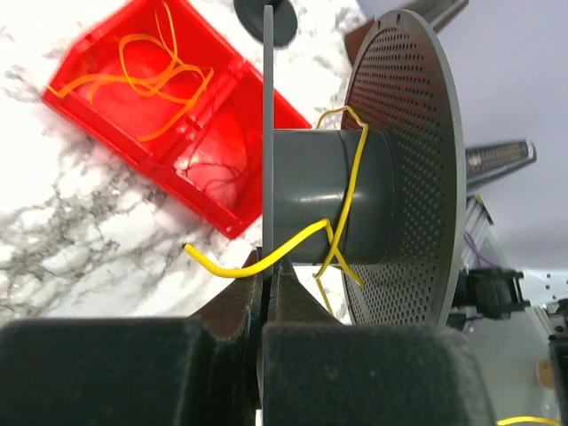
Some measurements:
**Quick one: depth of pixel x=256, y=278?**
11.1 cm

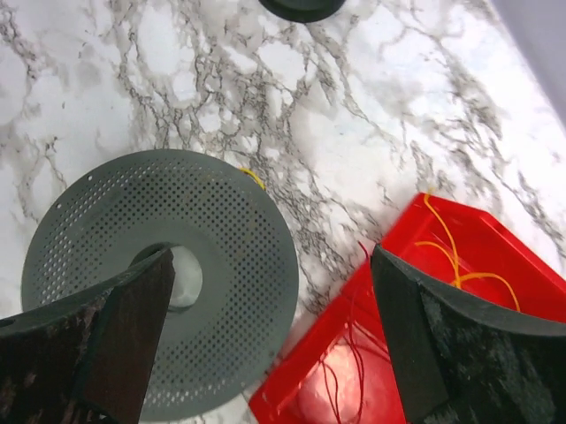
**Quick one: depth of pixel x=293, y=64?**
35.9 cm

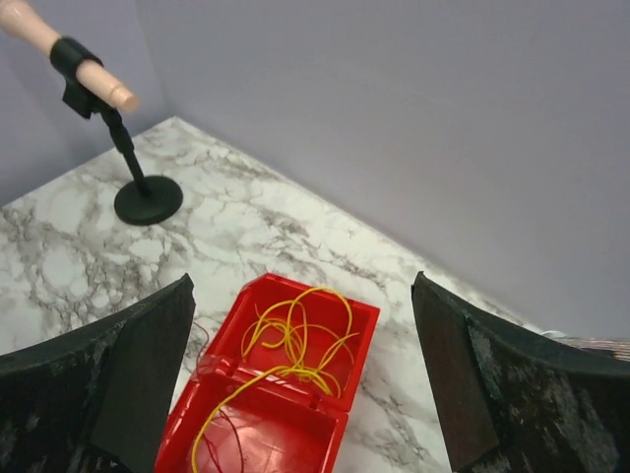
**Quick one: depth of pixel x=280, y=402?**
38.6 cm

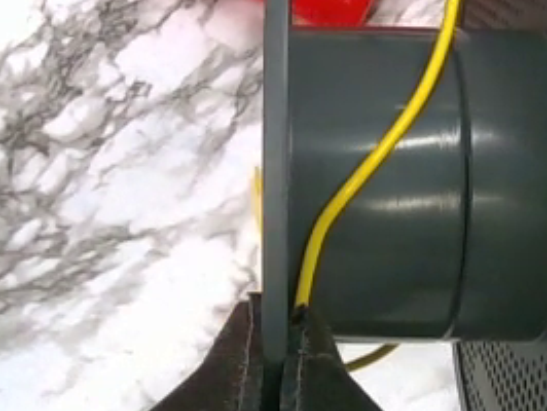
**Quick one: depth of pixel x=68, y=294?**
48.2 cm

